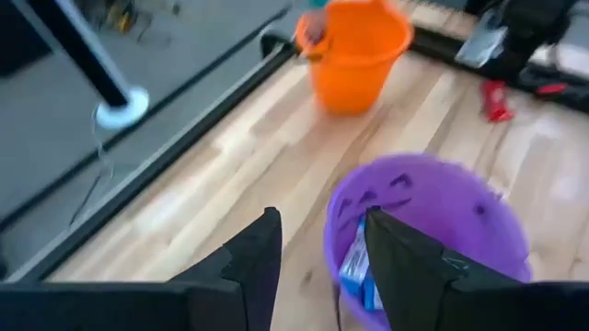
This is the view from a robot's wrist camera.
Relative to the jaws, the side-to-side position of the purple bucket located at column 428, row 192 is 13.7cm to the right.
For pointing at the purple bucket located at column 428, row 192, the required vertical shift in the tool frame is down.
